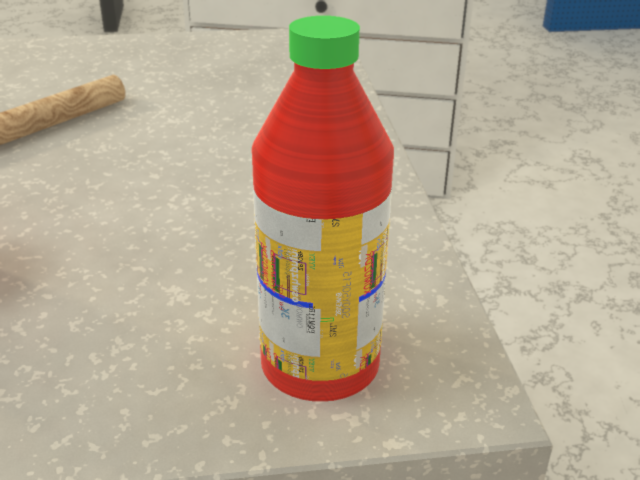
From the viewpoint of this photo, the bottle at column 322, row 220 is 0.343 m away.
The surface at column 341, row 170 sits 0.333 m from the camera.
The depth of the surface at column 480, row 87 minus the depth of the surface at column 270, row 177 comes out to 2.234 m.
The 3D distance between the surface at column 96, row 94 and the bottle at column 322, row 220 comes to 0.416 m.
The real-world distance between the surface at column 480, row 87 and the surface at column 341, row 170 is approximately 2.351 m.
Taking depth into account, the surface at column 25, row 119 and the surface at column 270, row 177 are 0.382 m apart.
Of the surface at column 96, row 94 and the surface at column 440, row 224, the one in front from the camera's view is the surface at column 440, row 224.
The depth at the surface at column 25, row 119 is 0.644 m.
